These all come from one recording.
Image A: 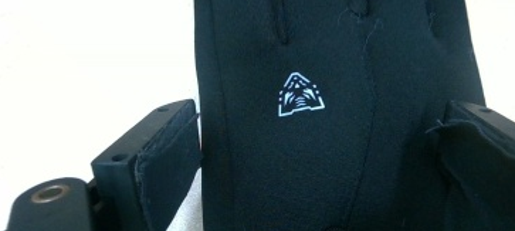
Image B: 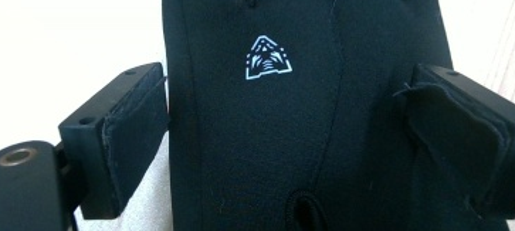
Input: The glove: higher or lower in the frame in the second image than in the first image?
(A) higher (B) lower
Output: A
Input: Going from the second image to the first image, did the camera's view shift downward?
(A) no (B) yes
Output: A
